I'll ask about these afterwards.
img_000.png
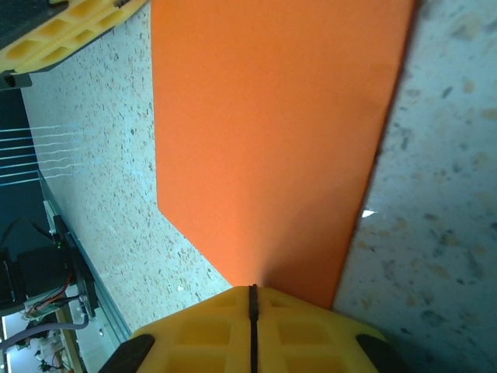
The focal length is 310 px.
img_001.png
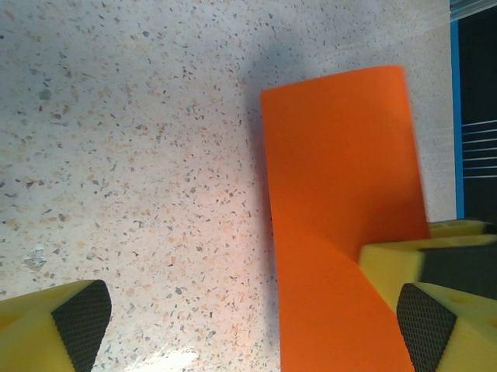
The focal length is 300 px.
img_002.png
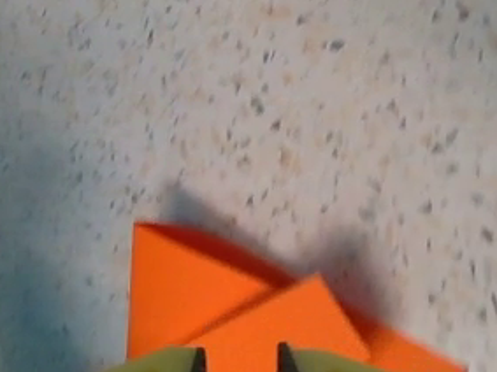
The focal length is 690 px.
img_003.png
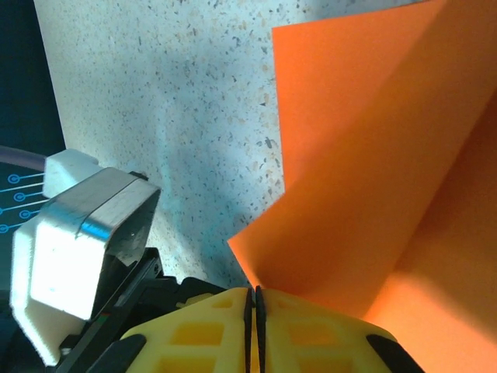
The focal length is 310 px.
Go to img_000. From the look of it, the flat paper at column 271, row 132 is 7.7 cm from the camera.
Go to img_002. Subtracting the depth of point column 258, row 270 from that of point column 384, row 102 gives -3.2 cm.
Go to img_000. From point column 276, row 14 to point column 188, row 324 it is 7.3 cm.
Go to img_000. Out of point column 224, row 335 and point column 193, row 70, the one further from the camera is point column 193, row 70.
